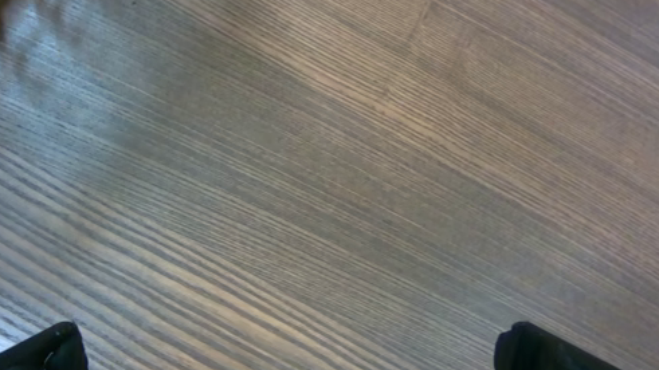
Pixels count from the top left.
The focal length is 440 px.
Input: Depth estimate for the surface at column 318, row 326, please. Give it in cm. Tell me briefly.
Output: Maybe 25.3 centimetres.
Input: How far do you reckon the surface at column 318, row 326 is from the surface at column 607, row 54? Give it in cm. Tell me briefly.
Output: roughly 29.6 centimetres
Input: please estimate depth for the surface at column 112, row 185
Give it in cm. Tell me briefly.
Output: I'd say 23.7 centimetres.
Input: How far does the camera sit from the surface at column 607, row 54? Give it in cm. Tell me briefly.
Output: Its depth is about 34.4 centimetres.
